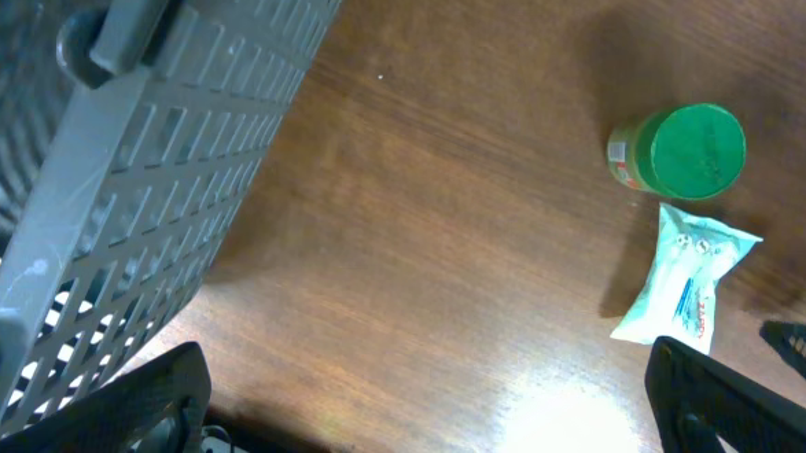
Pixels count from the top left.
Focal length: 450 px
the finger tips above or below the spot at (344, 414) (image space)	above
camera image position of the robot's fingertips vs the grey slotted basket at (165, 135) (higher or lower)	lower
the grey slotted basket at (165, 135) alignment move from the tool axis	0.11m to the left, then 0.02m up
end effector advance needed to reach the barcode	0.28m
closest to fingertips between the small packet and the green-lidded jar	the green-lidded jar
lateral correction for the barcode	right
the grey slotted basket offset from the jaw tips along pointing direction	0.11m
